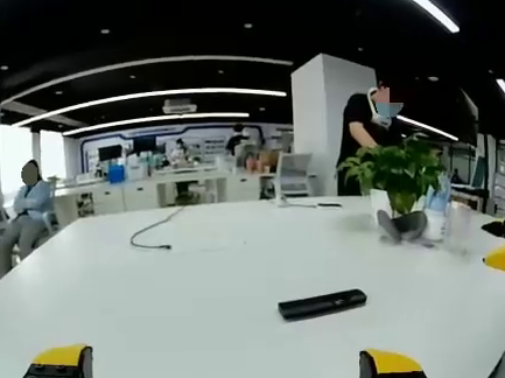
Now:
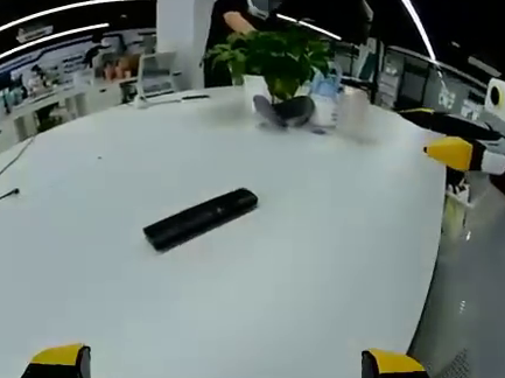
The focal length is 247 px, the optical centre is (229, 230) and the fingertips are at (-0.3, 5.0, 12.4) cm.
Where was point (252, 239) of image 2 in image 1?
[357, 326]
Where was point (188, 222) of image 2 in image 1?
[313, 305]
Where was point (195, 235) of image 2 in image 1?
[316, 315]
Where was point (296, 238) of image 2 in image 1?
[390, 331]
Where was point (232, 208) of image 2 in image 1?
[347, 301]
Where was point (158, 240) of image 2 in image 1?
[288, 313]
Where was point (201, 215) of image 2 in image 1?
[323, 302]
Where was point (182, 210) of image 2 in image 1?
[310, 297]
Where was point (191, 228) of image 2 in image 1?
[315, 309]
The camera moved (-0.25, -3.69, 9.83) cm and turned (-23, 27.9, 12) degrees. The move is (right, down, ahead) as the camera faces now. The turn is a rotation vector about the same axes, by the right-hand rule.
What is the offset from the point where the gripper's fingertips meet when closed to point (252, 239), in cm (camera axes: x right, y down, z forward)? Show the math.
In image 1: (357, 326)
Lens distortion: too large to triangulate
Estimated depth ≈ 28.3 cm
Right of the camera = (x - centre x) * depth / focal length = (252 - 229) * 28.3 / 247 = 2.6 cm
Down from the camera = (y - centre y) * depth / focal length = (239 - 230) * 28.3 / 247 = 1.0 cm
Offset = (right, down, depth) - fingertips = (2.6, 1.0, 28.3) - (-0.3, 5.0, 12.4) = (2.9, -4.0, 15.9) cm
Would closing now pinch that exact spot? no
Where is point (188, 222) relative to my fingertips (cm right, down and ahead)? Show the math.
In image 1: (313, 305)
Lens distortion: too large to triangulate
Estimated depth ≈ 28.6 cm
Right of the camera = (x - centre x) * depth / focal length = (188 - 229) * 28.6 / 247 = -4.7 cm
Down from the camera = (y - centre y) * depth / focal length = (222 - 230) * 28.6 / 247 = -0.9 cm
Offset = (right, down, depth) - fingertips = (-4.7, -0.9, 28.6) - (-0.3, 5.0, 12.4) = (-4.4, -5.9, 16.2) cm
Would closing now pinch that exact spot? no
